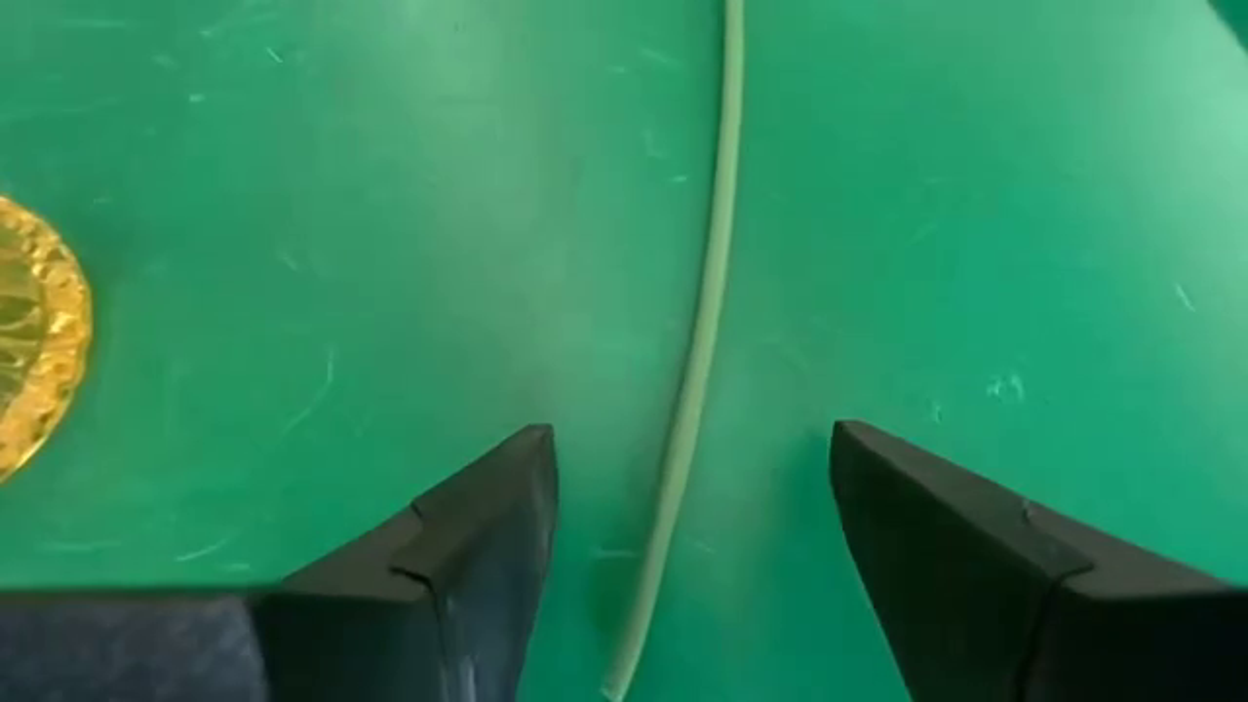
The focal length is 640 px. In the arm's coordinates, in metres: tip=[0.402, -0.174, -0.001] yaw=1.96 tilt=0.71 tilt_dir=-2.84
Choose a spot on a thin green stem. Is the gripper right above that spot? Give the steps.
Thin green stem: at (697, 351)
Where the gripper would land: (688, 459)
Gap right in the image ≈ 0.001 m
Gap up in the image ≈ 0.016 m
Image right, in the arm's axes = (cos(yaw), sin(yaw)) = (cos(1.96), sin(1.96)) = (-0.379, 0.925)
Image up, in the arm's axes = (-sin(yaw), cos(yaw)) = (-0.925, -0.379)
Move = gap right · image right + gap up · image up = 0.001 · (-0.379, 0.925) + 0.016 · (-0.925, -0.379) = (-0.015, -0.005) m
Goal = tip + move = (0.402, -0.174) + (-0.015, -0.005) = (0.387, -0.179) m
Distance to move = √((-0.015)² + (-0.005)²) = 0.016 m
Lined up (within 0.02 m)? 0.016 < 0.02, so yes
